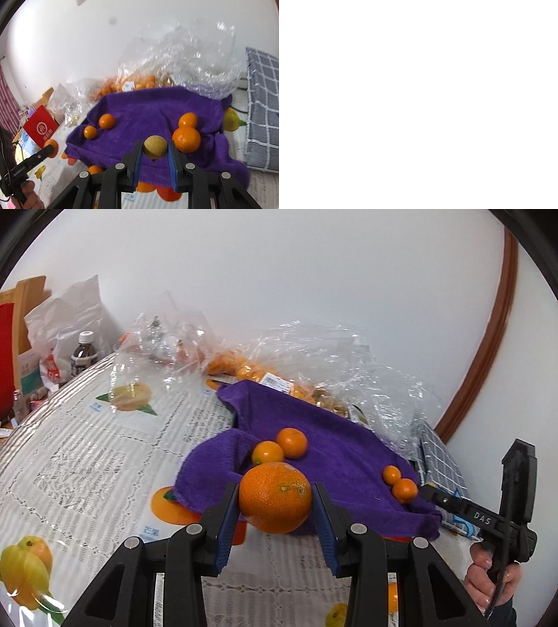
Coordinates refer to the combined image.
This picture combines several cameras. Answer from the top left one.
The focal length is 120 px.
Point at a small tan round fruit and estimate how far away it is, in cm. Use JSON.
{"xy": [155, 147], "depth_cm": 11.1}
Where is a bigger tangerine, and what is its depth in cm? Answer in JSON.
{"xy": [186, 139], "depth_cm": 15.9}
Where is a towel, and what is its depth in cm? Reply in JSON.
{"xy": [143, 111], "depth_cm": 30.1}
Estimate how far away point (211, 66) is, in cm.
24.3
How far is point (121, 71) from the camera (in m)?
0.428
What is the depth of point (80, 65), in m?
0.539
